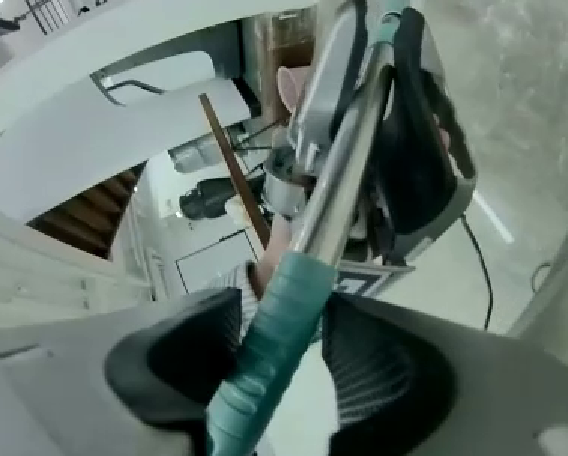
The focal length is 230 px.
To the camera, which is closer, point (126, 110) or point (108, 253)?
point (126, 110)

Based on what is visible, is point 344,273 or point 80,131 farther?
point 80,131

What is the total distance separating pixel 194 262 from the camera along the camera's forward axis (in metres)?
2.489

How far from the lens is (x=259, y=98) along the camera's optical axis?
4.743ft

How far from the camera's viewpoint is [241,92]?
148.0cm

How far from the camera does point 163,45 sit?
953mm

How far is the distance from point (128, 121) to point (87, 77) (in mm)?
414

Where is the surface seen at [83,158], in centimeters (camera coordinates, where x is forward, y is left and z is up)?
(126.5, 145.7, 42.8)

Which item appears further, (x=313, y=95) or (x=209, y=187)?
(x=209, y=187)

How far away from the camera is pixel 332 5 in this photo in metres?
0.695

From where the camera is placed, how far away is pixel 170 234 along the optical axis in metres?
3.869

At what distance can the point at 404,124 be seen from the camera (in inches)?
4.29

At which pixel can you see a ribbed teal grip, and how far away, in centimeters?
(268,345), 8.5 centimeters

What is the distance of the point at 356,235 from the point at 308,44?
129.6cm

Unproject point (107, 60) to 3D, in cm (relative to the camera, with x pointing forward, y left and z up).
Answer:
(60.5, 71.9, 62.7)

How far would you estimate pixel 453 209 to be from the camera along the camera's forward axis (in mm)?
103

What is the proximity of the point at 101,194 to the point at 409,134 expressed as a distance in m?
3.277

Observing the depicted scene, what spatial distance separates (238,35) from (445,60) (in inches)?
48.69
